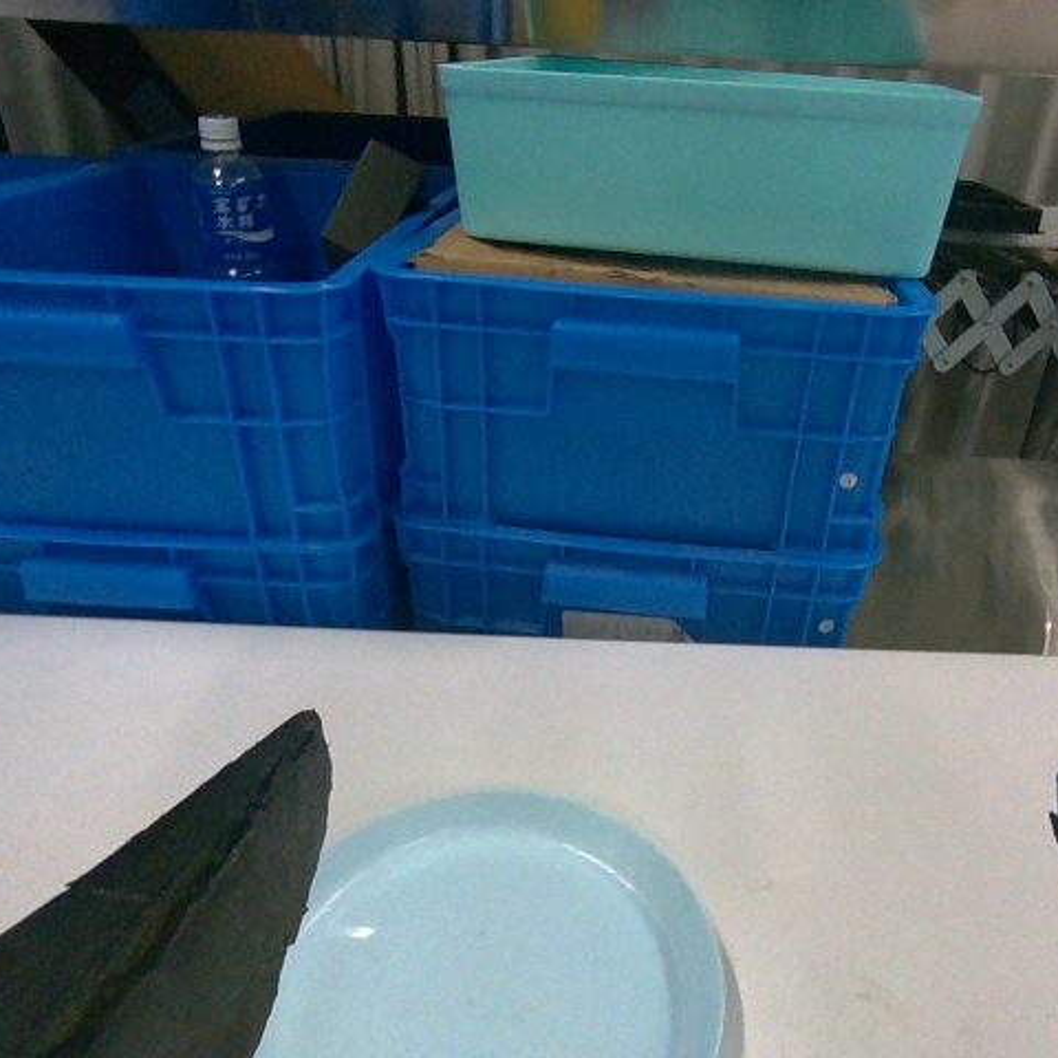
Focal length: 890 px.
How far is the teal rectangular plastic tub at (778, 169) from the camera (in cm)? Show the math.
Physical span ≈ 29.9 cm
Endpoints: (453, 142), (956, 184)
Span in pixels = √((956 - 453)² + (184 - 142)²) = 505 px
Depth = focal length × physical span / span in pixels = 890 × 29.9 / 505 = 52.7 cm
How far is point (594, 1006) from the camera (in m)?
0.34
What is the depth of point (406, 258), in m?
0.51
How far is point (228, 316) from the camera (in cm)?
45.5
